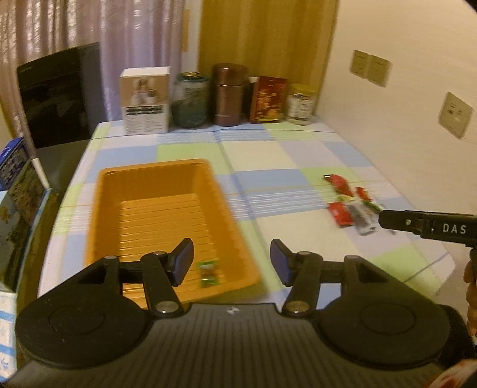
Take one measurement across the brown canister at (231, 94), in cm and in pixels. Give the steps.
Real span ≈ 9.3 cm
Edge pixels: (213, 94), (243, 94)
Span in pixels = 243 - 213 = 30 px
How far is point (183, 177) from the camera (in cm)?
42.6
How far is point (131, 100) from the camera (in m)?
0.537
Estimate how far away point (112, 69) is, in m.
1.209
